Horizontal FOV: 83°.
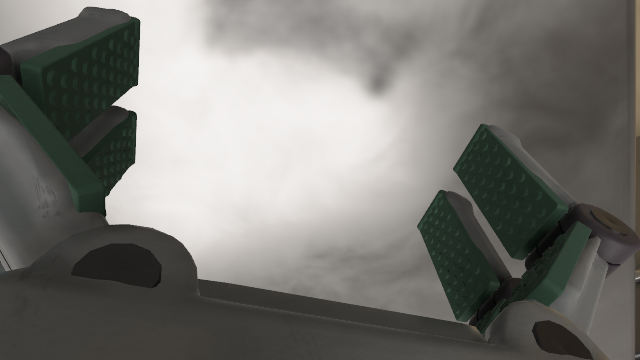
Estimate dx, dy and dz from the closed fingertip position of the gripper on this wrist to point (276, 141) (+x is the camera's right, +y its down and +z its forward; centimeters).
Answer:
(-2.0, -0.9, 8.3)

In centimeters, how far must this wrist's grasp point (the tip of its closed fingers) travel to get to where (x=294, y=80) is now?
7.4

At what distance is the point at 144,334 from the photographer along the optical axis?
0.03 meters

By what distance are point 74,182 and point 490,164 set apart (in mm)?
112

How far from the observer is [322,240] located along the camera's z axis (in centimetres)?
25.8

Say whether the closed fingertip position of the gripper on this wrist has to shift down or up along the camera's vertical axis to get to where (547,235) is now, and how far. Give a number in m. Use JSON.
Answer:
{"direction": "down", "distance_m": 0.028}

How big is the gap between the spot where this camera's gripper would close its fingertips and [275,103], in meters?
0.08

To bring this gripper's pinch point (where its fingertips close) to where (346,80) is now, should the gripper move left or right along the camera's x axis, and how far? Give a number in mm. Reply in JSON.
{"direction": "right", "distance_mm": 19}

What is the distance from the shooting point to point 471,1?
0.566 feet

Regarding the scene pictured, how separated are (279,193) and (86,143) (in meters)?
0.14

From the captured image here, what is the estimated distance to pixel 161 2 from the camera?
0.549ft

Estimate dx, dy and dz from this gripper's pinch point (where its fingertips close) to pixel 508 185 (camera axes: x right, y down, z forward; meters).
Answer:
(0.061, 0.015, -0.022)

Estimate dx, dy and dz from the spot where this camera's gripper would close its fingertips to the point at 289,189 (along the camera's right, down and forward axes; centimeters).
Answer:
(-1.4, 2.0, 10.3)

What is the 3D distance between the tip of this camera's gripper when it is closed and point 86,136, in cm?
6.6

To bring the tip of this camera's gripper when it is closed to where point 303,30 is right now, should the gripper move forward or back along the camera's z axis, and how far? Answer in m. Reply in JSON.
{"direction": "forward", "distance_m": 0.048}

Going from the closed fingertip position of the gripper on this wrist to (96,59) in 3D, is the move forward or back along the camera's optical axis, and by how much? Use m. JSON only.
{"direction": "back", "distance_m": 0.045}

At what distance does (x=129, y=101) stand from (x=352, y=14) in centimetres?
12.5

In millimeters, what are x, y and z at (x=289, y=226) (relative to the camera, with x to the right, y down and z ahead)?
(-21, 32, 249)

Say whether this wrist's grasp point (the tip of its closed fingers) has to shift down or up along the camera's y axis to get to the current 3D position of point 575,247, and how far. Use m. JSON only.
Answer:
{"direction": "down", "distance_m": 0.027}

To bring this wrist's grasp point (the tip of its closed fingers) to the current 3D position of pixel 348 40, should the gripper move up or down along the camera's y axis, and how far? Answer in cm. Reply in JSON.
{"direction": "up", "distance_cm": 5.6}
